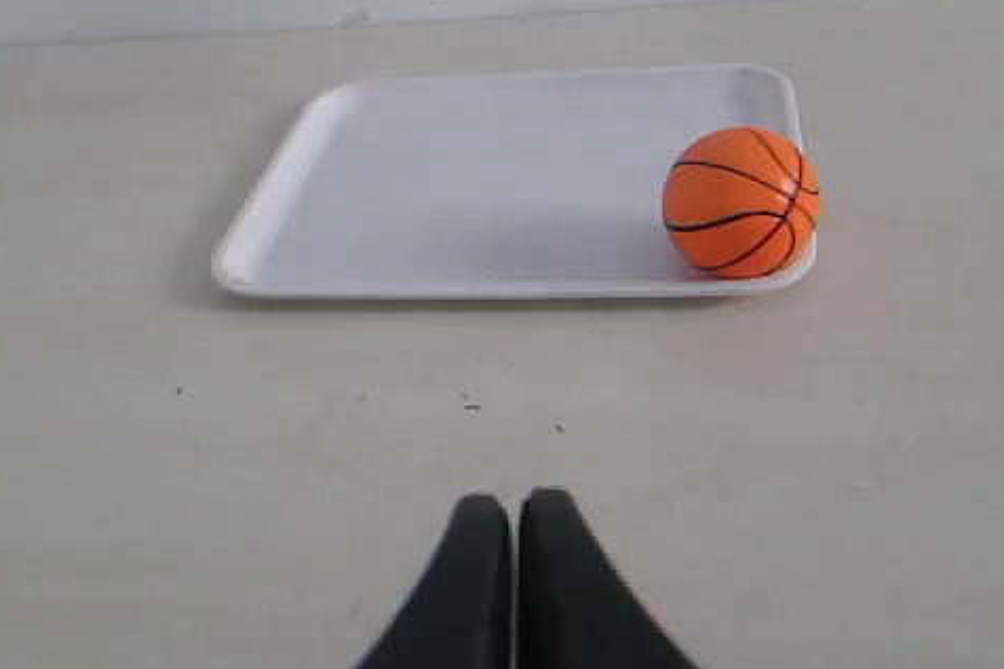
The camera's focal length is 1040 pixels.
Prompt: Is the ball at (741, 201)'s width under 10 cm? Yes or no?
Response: yes

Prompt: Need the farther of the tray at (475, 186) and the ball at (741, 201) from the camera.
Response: It's the tray.

